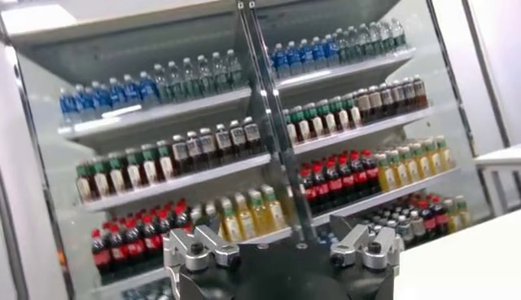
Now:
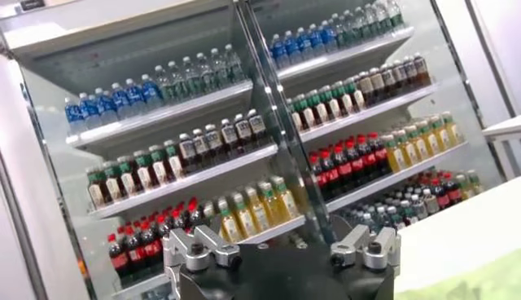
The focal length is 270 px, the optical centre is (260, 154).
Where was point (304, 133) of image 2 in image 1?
[297, 145]
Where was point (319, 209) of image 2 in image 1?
[306, 222]
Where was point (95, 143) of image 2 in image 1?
[88, 136]
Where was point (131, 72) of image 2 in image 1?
[130, 67]
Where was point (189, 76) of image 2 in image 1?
[188, 77]
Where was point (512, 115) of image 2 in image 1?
[506, 145]
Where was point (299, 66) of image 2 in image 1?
[299, 77]
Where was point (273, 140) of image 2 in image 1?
[266, 149]
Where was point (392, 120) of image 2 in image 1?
[387, 139]
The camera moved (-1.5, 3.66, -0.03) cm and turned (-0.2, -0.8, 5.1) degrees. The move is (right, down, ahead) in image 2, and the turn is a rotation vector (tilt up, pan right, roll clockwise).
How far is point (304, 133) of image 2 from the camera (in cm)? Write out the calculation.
In image 1: (297, 145)
Lens distortion: small
Without the rotation = (297, 145) rotated by (0.2, 0.8, -5.1) degrees = (300, 141)
Shift in y = 141 - 133 = 8 px, too small to triangulate
Depth by eye ~ 133.2 cm
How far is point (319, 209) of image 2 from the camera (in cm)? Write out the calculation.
In image 1: (306, 222)
Lens distortion: small
Without the rotation = (306, 222) rotated by (0.2, 0.8, -5.1) degrees = (316, 217)
Shift in y = 217 - 209 = 8 px, too small to triangulate
Depth by eye ~ 119.2 cm
